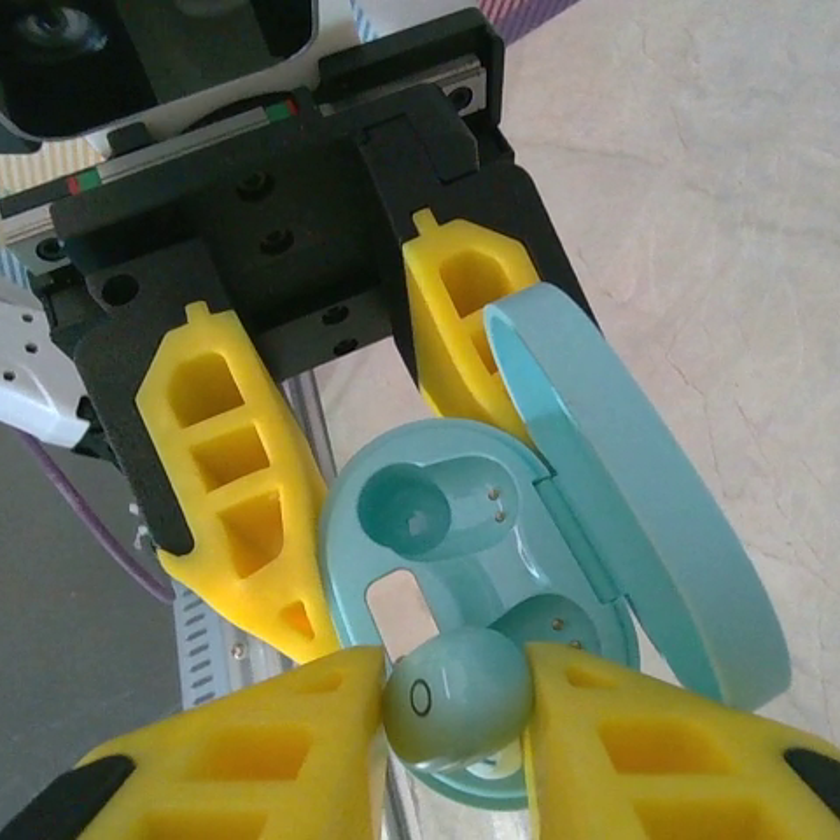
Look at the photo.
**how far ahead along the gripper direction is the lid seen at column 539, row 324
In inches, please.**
0.8 inches

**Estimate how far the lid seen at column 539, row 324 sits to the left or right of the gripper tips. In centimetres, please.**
right 1.1 centimetres

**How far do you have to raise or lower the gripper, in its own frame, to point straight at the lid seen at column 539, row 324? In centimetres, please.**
up 4.3 centimetres

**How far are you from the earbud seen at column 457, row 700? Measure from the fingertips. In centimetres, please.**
1.3 centimetres

